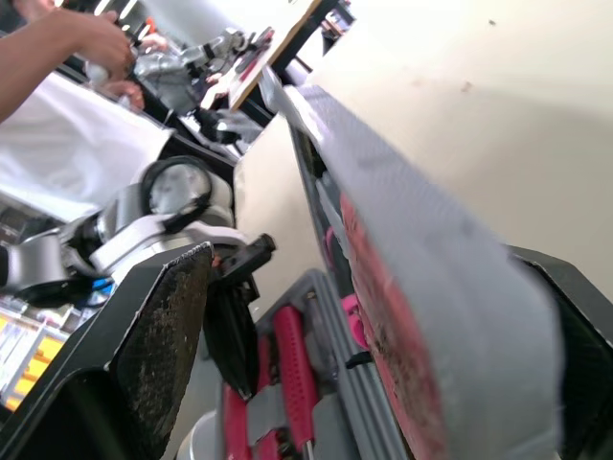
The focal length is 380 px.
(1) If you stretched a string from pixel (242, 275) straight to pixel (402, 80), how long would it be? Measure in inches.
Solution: The distance is about 9.3 inches.
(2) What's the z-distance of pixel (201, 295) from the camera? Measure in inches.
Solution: I'd estimate 3.6 inches.
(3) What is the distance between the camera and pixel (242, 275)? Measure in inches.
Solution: That's 9.9 inches.
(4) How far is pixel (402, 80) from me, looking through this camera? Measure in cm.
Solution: 34.8 centimeters or so.
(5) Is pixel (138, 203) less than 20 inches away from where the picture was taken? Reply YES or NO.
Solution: YES
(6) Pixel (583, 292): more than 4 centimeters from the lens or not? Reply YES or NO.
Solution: YES
